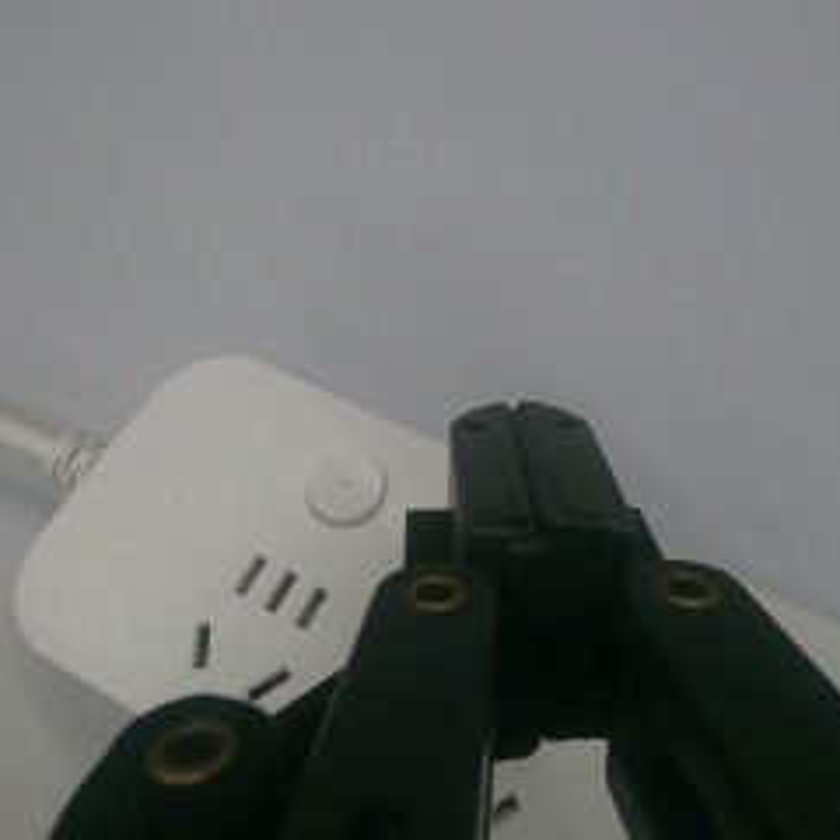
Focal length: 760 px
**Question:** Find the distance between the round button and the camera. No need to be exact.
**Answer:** 14 centimetres

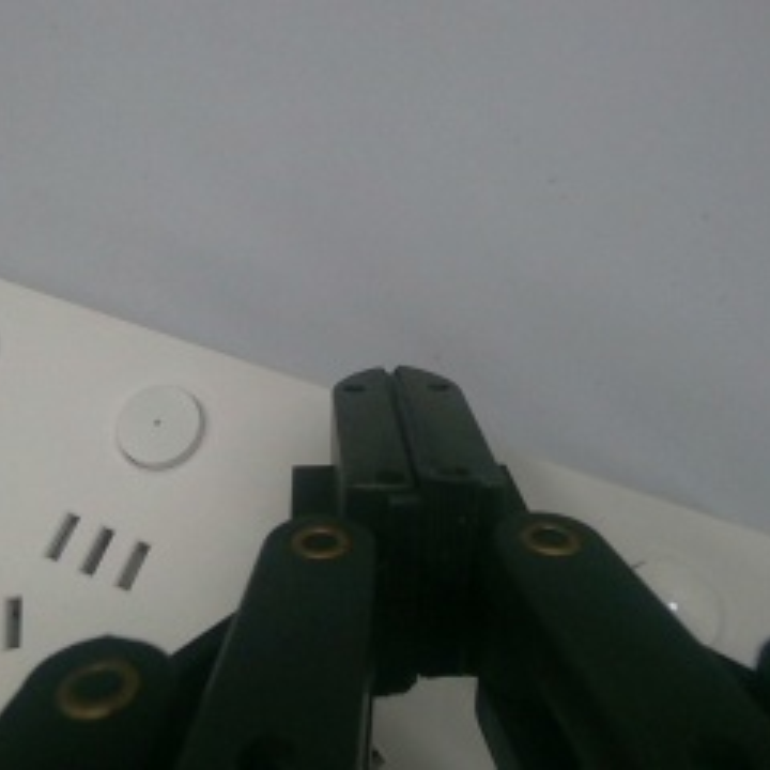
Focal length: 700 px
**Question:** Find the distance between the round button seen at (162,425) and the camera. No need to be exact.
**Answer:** 11 centimetres

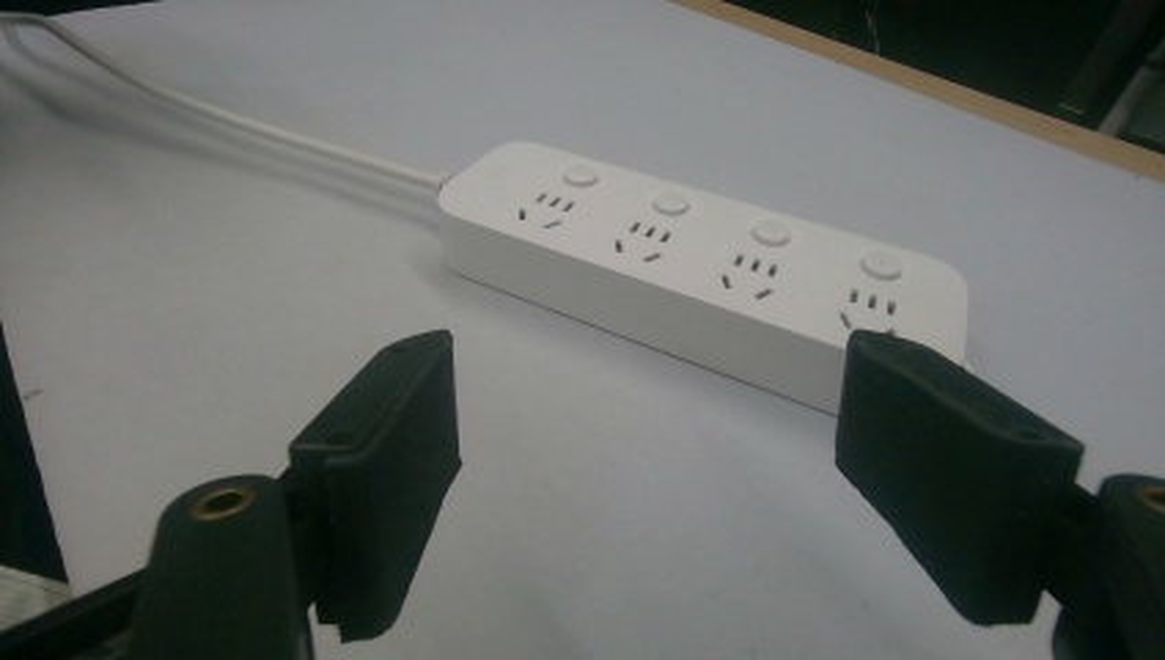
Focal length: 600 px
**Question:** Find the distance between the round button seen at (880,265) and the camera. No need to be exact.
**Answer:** 22 centimetres

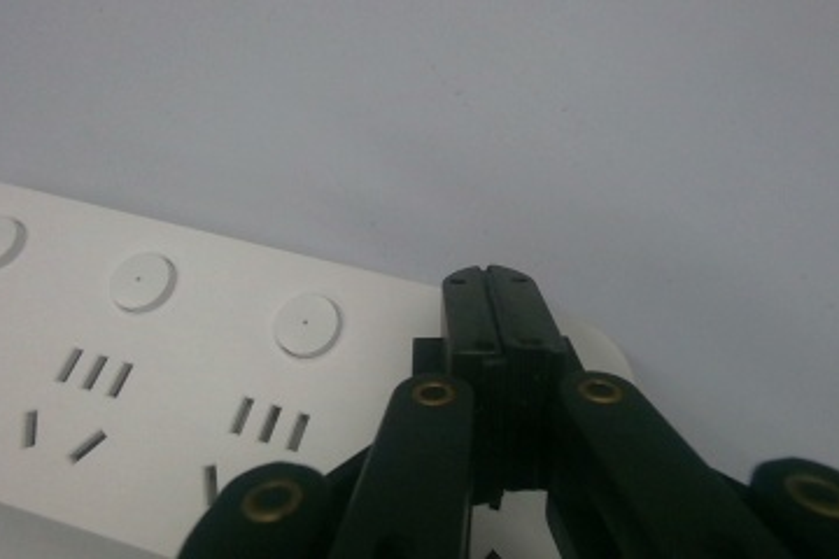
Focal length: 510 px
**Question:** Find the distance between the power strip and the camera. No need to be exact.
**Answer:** 11 centimetres

